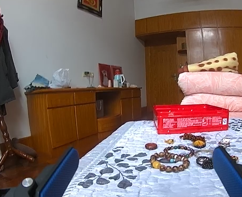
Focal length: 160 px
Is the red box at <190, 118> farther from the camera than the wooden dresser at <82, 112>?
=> no
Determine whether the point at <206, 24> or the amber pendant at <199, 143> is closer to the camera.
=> the amber pendant at <199, 143>
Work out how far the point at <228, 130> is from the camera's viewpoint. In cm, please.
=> ~43.5 centimetres
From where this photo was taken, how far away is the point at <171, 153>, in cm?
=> ~30.1 centimetres
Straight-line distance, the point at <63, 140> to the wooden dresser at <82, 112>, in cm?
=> ~43.2 centimetres
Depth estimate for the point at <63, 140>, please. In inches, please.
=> ~65.5 inches
